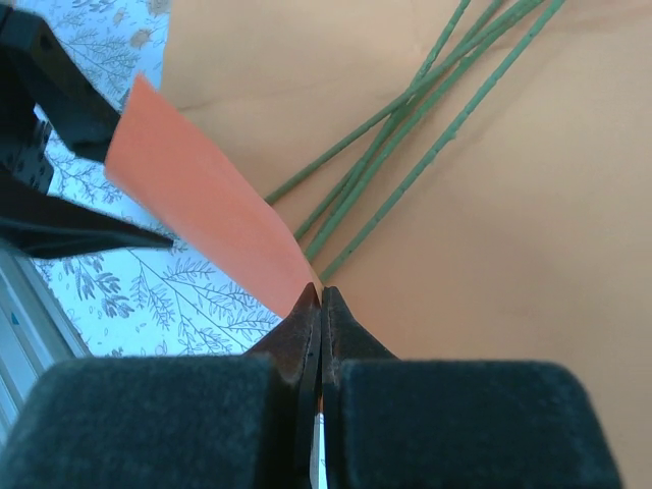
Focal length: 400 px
Q1. Camera-wise, the spot at pixel (x=65, y=278) or the spot at pixel (x=425, y=231), which is closer?
A1. the spot at pixel (x=425, y=231)

Q2. Out of the spot at pixel (x=330, y=228) and the spot at pixel (x=541, y=181), which one is the farther away?
A2. the spot at pixel (x=330, y=228)

Q3. Please determine how far apart the spot at pixel (x=425, y=231) and the spot at pixel (x=592, y=320) are. (Unit: cm)
A3. 9.3 cm

Q4. Depth estimate for the spot at pixel (x=163, y=323), please. (Unit: cm)
A4. 27.9 cm

Q5. distance camera the spot at pixel (x=592, y=320)
(Unit: cm)
A5. 19.2 cm

